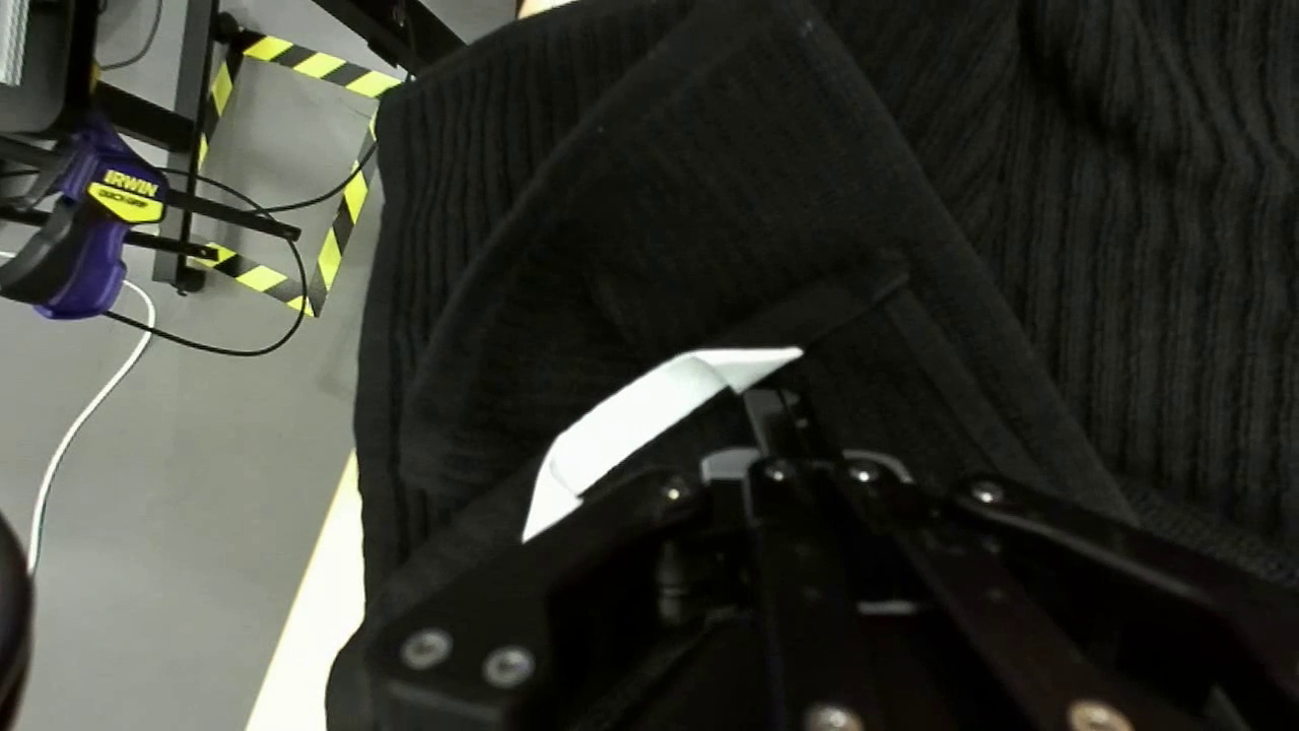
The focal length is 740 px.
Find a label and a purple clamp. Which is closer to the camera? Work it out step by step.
Label: at (639, 416), depth ≈ 17.2 cm
Purple clamp: at (92, 223), depth ≈ 48.8 cm
Depths: 17.2 < 48.8
Answer: label
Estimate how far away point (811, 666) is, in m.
0.07
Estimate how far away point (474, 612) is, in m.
0.09
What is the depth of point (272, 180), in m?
1.48
